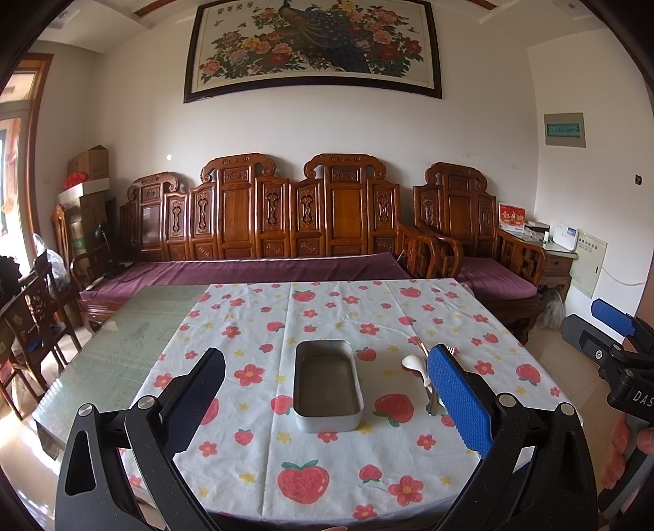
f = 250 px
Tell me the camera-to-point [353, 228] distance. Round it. About 1.5 m.
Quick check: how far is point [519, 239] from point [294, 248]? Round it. About 1.5 m.
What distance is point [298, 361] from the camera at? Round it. About 0.5 m.
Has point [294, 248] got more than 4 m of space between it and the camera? No.
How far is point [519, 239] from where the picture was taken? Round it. About 1.3 m.
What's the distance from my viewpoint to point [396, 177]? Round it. About 1.5 m.
